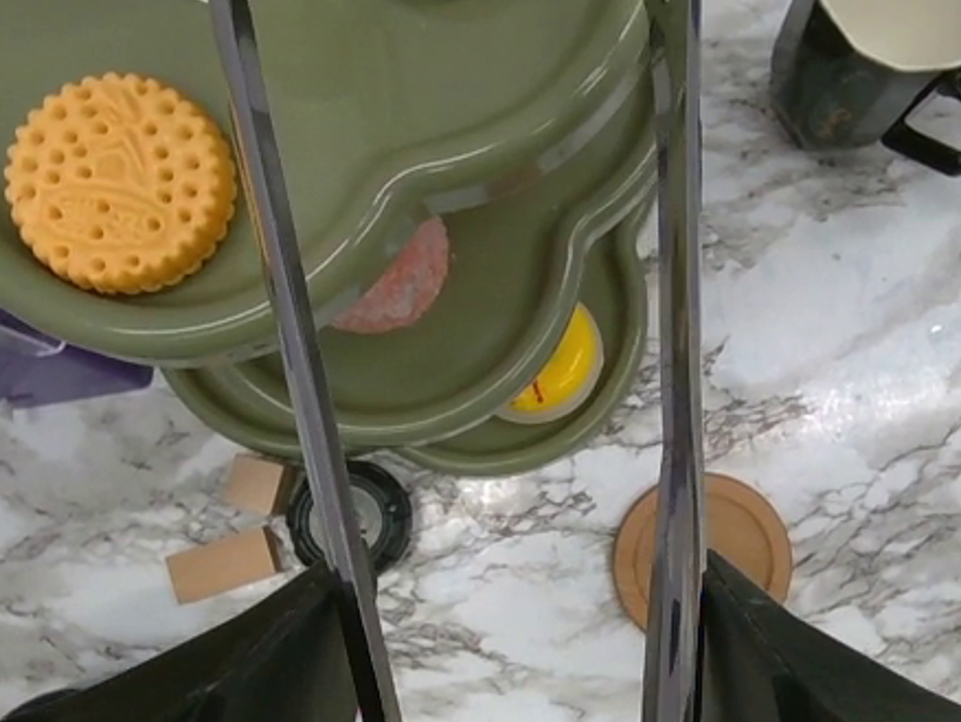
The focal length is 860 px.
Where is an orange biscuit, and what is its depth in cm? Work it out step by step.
Pixel: (123, 187)
Edge pixels: (34, 112), (207, 257)
Apparent size = sqrt((207 - 34)^2 + (257 - 112)^2) = 226 px
Real size ≈ 4.7 cm
Depth = focal length * real size / apparent size = 860 * 4.7 / 226 = 17.9 cm
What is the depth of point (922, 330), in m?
0.447
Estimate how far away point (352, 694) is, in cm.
13.4
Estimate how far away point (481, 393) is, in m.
0.293
